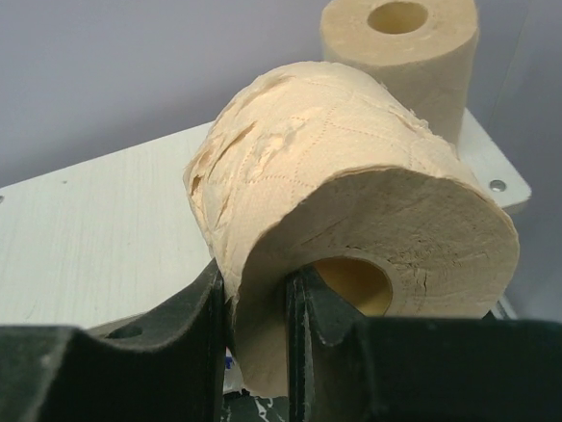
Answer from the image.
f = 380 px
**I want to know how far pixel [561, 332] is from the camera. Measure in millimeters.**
34 millimeters

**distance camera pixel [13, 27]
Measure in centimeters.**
33.0 centimeters

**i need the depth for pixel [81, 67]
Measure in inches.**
14.4 inches

